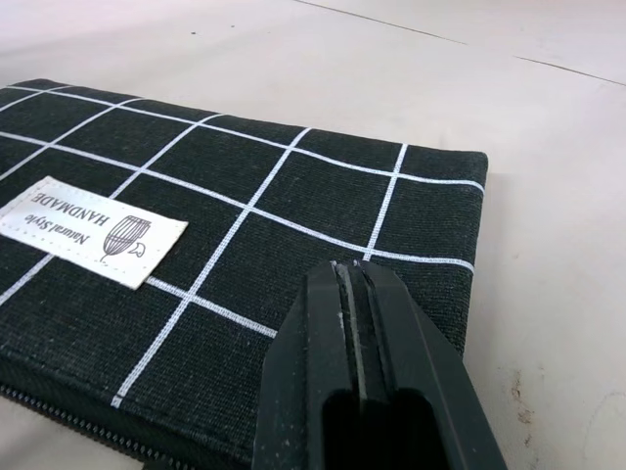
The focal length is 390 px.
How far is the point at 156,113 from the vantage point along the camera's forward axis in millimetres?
165

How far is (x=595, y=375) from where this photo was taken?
9.6 cm

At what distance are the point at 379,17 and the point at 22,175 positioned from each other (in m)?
0.251

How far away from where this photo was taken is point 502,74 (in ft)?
0.691

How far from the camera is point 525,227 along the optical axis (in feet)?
0.431

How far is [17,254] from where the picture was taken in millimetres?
110

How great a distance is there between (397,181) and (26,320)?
114mm

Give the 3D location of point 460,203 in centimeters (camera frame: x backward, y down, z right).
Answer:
(-12.4, -1.0, 4.9)

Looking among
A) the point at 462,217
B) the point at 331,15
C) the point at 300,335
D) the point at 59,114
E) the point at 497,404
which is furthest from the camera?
the point at 331,15

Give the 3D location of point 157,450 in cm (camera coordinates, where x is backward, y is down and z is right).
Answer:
(-8.2, 4.6, -3.2)

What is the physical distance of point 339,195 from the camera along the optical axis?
0.417 ft

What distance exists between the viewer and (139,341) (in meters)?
0.091

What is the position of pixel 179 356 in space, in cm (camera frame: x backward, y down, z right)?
(-8.8, 2.8, -2.9)

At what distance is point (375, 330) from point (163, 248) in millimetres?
70

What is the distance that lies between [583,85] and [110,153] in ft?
0.752

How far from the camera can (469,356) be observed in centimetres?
10.1

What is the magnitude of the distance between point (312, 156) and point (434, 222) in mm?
51

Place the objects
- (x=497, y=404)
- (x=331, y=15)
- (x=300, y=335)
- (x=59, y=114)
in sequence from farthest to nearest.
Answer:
(x=331, y=15)
(x=59, y=114)
(x=497, y=404)
(x=300, y=335)

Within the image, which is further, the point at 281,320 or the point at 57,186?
the point at 57,186

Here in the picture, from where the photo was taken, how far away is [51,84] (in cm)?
19.4

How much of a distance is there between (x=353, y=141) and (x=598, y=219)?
0.294ft

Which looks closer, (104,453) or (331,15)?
(104,453)
